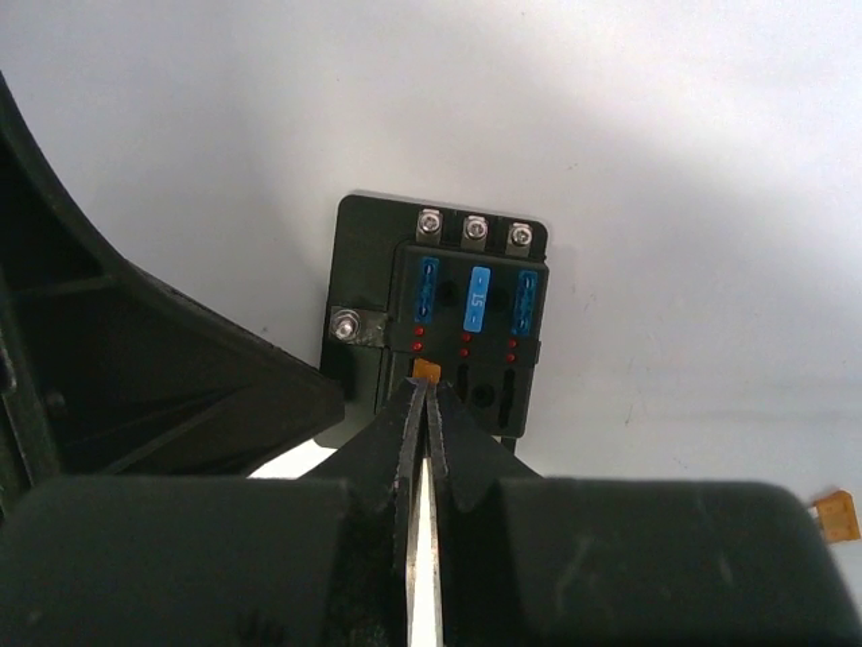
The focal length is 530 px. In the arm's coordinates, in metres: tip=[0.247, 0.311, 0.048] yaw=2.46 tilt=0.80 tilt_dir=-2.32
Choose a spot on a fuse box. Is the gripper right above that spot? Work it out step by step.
Fuse box: pixel (465, 317)
Going straight down, the gripper lands at: (411, 370)
Gap right in the image: about 0.017 m
Gap up in the image: about 0.020 m
Image right, in the arm's axes = (cos(yaw), sin(yaw)) = (cos(2.46), sin(2.46)) = (-0.777, 0.630)
Image up, in the arm's axes = (-sin(yaw), cos(yaw)) = (-0.630, -0.777)
Move = gap right * image right + gap up * image up = 0.017 * (-0.777, 0.630) + 0.020 * (-0.630, -0.777) = (-0.026, -0.005) m
Target = tip + move = (0.247, 0.311) + (-0.026, -0.005) = (0.221, 0.306) m
Length of the move = sqrt((-0.026)^2 + (-0.005)^2) = 0.026 m
Lined up (within 0.02 m)? 0.026 >= 0.02, so no
